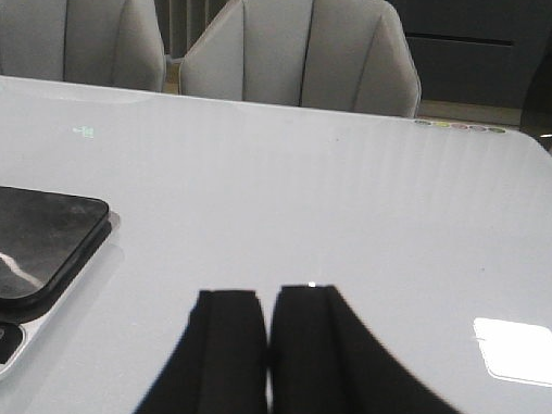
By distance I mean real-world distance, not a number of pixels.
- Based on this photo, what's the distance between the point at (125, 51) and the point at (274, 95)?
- 32.3 centimetres
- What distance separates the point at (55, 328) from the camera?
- 37.1 centimetres
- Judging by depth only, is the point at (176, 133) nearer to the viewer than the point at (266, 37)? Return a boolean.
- true
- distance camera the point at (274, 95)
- 114.5 centimetres
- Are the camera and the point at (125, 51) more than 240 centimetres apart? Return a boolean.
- false
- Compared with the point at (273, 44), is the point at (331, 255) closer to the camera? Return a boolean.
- true
